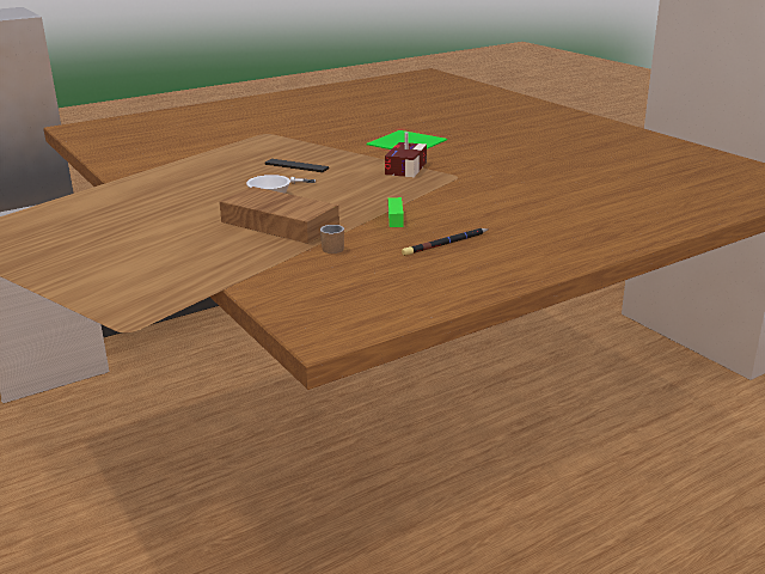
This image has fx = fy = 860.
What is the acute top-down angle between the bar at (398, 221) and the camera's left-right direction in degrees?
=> 89
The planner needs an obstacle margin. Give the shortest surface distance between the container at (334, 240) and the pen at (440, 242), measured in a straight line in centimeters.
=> 7.5
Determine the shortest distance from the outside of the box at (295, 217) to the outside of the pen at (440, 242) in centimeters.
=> 12.2
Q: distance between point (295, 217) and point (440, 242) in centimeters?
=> 19.0
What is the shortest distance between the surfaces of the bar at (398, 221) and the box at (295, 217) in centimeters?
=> 6.8
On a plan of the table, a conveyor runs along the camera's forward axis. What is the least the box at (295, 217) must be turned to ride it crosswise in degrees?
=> 32
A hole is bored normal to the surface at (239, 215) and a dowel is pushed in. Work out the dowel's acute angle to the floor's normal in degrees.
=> 90
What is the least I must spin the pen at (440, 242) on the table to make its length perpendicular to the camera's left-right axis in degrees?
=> 58
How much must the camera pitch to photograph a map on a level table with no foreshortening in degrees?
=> 64
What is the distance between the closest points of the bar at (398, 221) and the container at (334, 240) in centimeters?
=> 8.7
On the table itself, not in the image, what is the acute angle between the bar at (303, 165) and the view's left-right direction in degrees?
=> 25
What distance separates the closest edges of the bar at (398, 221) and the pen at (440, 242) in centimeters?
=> 7.5
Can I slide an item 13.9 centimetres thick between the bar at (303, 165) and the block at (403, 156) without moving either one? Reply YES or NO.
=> NO
